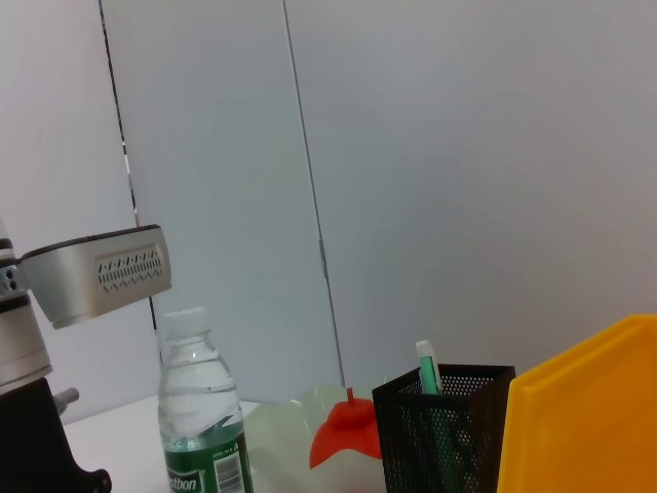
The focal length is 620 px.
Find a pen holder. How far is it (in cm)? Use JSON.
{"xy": [441, 441], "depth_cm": 39.2}
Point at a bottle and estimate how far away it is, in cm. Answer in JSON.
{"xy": [201, 423], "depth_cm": 45.2}
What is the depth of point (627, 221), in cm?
50.3
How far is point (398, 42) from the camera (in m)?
0.624
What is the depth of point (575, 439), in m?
0.379
